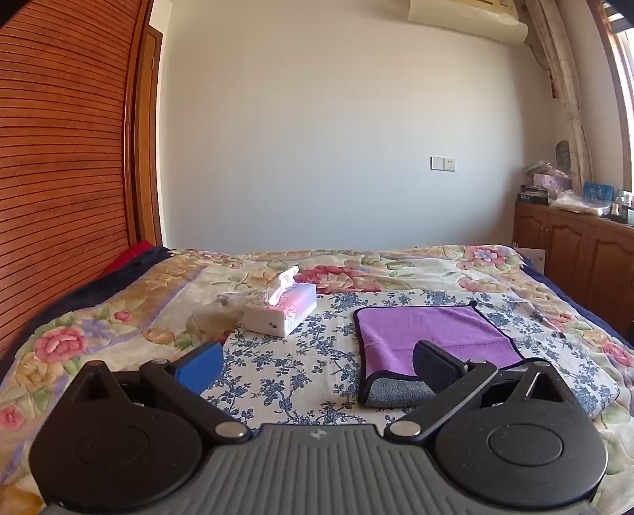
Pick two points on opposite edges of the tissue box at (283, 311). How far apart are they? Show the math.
Real span ≈ 7.0 cm
Edges: (269, 296), (297, 325)
Span in the image = sqrt((297 - 269)^2 + (325 - 296)^2) = 40 px
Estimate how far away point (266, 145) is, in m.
1.54
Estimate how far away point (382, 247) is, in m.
1.69
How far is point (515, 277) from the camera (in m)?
0.77
